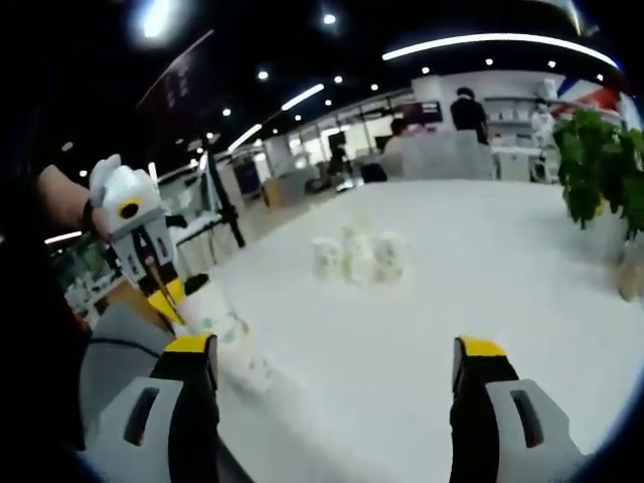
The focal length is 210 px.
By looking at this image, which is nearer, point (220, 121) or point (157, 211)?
point (157, 211)

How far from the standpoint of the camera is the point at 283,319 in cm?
34.5

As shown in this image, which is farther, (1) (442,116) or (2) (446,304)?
(1) (442,116)

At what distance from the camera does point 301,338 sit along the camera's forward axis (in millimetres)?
296

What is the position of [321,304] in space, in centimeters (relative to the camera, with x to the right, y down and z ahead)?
(-2.0, 10.3, 36.1)

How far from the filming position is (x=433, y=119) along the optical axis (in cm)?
240.6

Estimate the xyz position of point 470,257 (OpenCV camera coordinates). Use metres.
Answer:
(0.267, 0.023, 0.354)

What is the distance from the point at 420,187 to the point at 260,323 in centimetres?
88.0

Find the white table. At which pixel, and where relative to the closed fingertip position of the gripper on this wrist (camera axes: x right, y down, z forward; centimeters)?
(503, 262), offset (30.5, -2.4, 17.6)

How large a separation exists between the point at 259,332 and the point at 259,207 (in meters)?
5.24

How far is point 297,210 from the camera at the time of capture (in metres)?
4.63

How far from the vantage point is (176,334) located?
1.160ft

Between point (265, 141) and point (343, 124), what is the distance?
2.05 metres

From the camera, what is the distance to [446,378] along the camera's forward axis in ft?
0.57

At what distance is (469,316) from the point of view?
0.24 metres

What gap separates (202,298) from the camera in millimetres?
179

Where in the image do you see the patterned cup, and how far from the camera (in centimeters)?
(226, 337), 18.3 centimeters

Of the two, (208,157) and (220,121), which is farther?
(220,121)

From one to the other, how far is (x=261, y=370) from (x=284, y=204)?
211.11 inches
